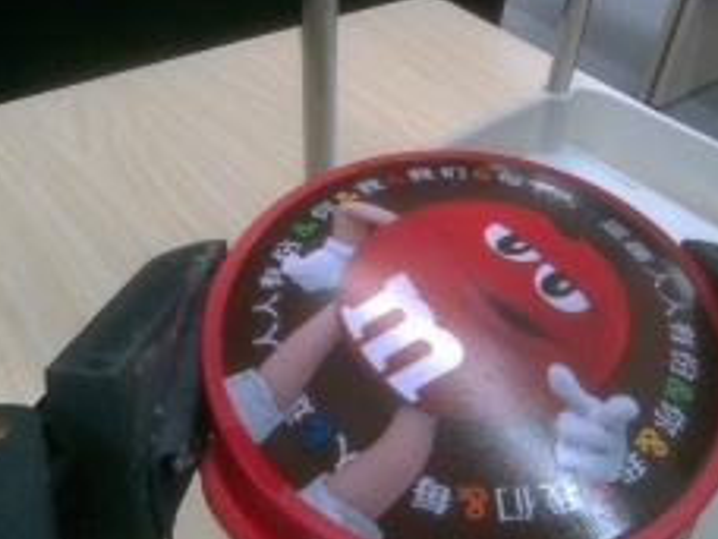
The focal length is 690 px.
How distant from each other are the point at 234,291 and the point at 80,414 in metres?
0.03

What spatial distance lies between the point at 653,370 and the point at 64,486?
0.06 m

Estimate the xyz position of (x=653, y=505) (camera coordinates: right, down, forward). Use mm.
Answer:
(30, 24, 70)

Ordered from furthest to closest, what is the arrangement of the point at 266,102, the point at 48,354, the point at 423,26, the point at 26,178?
the point at 423,26
the point at 266,102
the point at 26,178
the point at 48,354

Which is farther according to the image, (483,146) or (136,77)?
(136,77)

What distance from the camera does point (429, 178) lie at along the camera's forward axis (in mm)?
101

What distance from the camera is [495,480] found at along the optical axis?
0.07 metres

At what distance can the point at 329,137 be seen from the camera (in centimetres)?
25.6

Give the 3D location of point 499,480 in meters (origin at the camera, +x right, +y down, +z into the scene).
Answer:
(0.015, 0.022, 0.071)

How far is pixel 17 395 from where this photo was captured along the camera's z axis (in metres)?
0.30

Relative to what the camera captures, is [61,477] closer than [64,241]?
Yes

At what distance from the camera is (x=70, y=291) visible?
1.128ft

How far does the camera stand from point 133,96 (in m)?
0.48

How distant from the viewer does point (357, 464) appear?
0.239ft

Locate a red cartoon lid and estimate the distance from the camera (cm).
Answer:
(470,367), 8.0 cm

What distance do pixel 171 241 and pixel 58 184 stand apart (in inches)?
3.46

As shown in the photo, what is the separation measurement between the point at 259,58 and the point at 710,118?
1.67 m

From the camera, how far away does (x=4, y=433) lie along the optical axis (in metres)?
0.06
